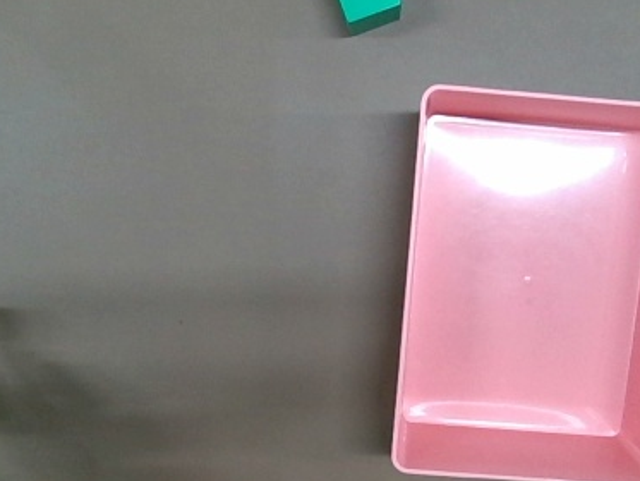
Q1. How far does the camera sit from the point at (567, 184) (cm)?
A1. About 61.8 centimetres

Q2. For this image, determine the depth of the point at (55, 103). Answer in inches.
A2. About 26.2 inches

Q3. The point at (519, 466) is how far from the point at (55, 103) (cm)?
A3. About 54.8 centimetres

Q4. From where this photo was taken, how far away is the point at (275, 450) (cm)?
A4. About 66.9 centimetres

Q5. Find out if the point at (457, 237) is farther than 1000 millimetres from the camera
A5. No

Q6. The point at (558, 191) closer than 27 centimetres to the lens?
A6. No

